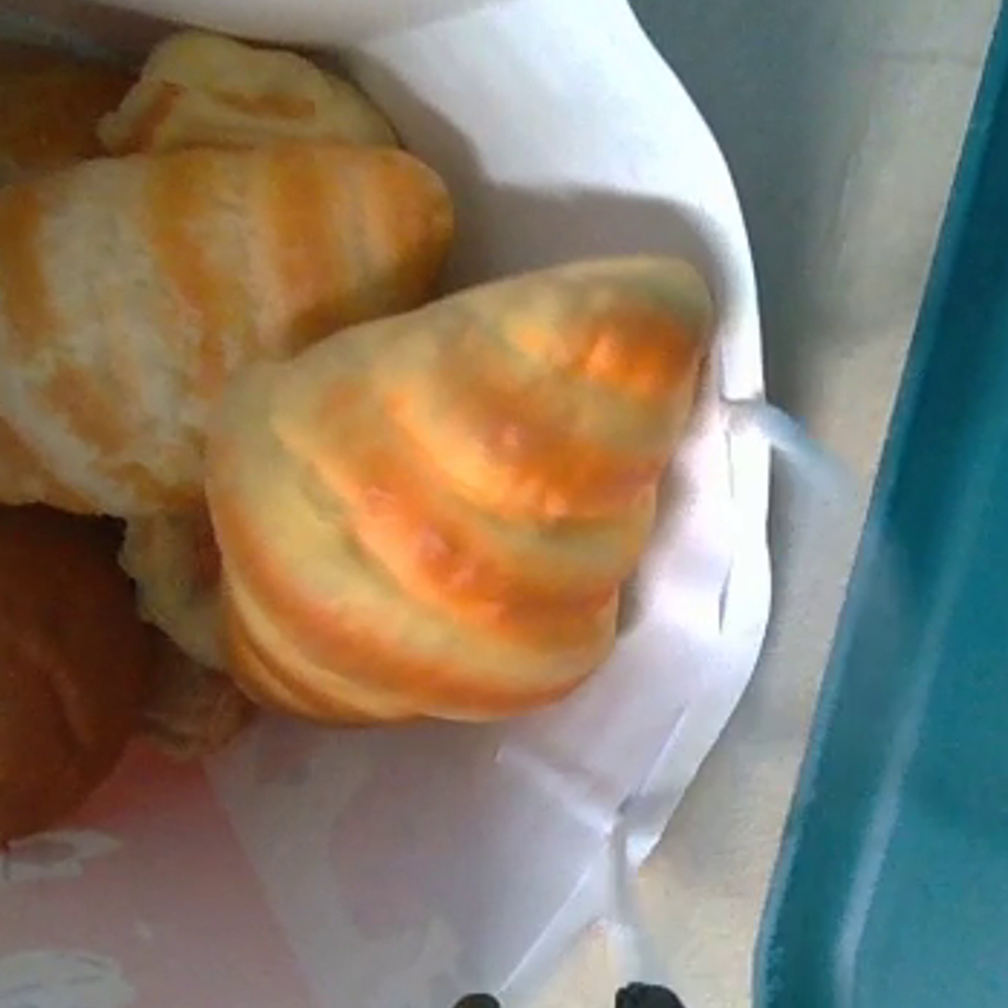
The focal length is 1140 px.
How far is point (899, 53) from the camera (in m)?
0.166
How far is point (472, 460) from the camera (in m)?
0.145
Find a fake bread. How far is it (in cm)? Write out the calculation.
Pixel: (457, 498)
Endpoints: (216, 527), (669, 476)
Apparent span = √((669 - 216)² + (527 - 476)²) = 456 px
True span ≈ 6.4 cm
Depth = focal length × true span / apparent span = 1140 × 6.4 / 456 = 16.0 cm
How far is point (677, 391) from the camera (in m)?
0.150
